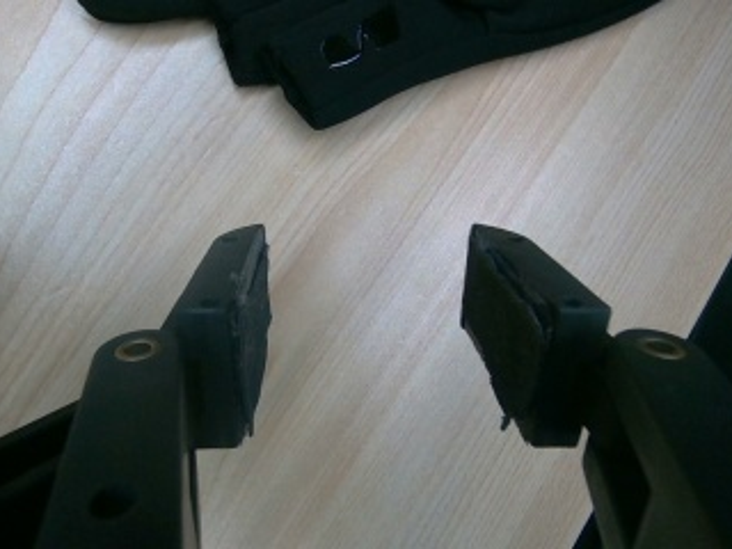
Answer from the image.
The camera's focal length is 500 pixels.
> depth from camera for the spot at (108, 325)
Roughly 0.146 m.
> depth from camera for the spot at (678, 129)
Roughly 0.199 m.
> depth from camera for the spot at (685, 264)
Roughly 0.196 m.
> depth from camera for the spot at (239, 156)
Roughly 0.159 m.
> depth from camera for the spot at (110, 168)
Roughly 0.150 m.
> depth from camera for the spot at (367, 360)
Roughly 0.164 m.
